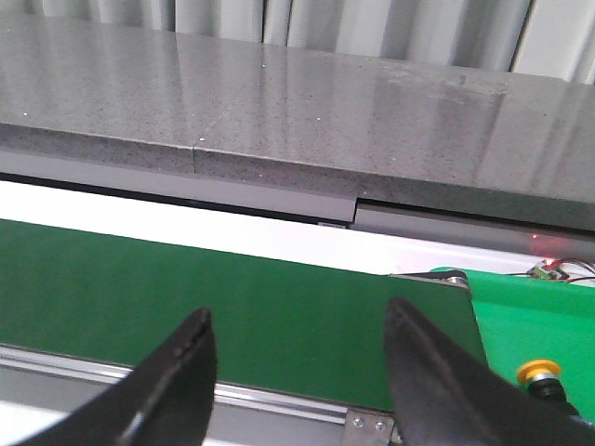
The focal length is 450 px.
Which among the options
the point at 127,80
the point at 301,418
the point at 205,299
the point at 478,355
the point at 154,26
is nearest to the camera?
the point at 301,418

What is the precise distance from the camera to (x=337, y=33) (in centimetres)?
102.9

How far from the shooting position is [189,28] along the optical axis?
3.531 feet

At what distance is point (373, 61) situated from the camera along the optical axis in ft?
3.30

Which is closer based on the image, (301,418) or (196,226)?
(301,418)

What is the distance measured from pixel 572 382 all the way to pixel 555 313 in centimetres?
9.3

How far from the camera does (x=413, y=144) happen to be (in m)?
0.65

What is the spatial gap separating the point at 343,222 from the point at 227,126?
0.700 feet

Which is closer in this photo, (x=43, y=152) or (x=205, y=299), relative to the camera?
(x=205, y=299)

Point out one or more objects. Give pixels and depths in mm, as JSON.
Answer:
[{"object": "button", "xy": [537, 370], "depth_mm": 404}]

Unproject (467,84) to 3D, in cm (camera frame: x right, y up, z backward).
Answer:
(33.6, 26.2, -92.7)

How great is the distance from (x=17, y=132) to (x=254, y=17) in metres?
0.61

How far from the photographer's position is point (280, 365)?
1.132 ft

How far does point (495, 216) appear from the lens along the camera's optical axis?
22.58 inches

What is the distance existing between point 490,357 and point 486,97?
575 millimetres

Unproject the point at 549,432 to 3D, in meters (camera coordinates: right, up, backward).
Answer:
(0.033, -0.029, -0.062)

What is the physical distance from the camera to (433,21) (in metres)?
0.99

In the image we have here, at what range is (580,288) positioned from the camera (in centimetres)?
50.7
